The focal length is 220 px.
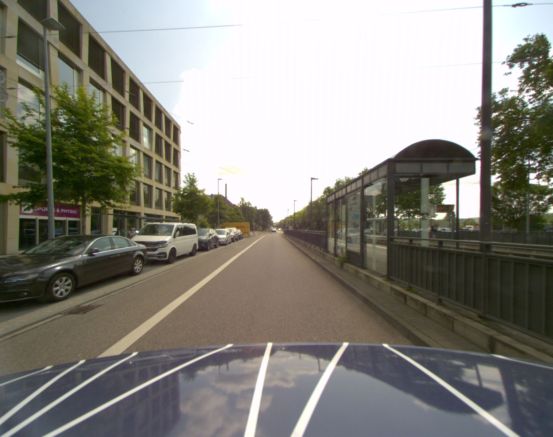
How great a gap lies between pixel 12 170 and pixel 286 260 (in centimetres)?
1720

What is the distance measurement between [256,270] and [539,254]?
1399cm

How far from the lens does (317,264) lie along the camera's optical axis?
9.21 m

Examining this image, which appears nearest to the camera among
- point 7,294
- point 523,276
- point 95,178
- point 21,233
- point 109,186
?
point 7,294

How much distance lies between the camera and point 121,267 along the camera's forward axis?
21.8 feet

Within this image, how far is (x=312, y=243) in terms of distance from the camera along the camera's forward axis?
13685 mm

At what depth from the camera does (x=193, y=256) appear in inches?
510

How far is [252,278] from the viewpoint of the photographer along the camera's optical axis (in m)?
7.50

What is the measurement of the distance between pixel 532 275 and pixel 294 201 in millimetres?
23016

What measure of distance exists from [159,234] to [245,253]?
215 inches

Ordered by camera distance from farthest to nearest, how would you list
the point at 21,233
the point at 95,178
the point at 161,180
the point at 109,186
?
1. the point at 161,180
2. the point at 21,233
3. the point at 109,186
4. the point at 95,178

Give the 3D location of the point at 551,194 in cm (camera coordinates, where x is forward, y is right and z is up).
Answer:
(3452, 4039, 346)

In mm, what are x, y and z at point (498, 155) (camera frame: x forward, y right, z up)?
(21386, 20140, 5665)

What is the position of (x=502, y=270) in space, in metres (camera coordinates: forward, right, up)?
(6.24, 6.16, -1.42)

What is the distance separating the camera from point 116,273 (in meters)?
6.51

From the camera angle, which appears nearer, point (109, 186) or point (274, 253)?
point (109, 186)

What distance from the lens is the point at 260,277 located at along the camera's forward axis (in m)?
7.62

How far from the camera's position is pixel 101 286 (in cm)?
657

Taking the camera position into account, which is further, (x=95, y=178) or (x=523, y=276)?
(x=95, y=178)

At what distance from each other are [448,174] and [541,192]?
155 feet

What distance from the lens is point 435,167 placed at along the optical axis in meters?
4.80

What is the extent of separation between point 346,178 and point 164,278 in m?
69.9
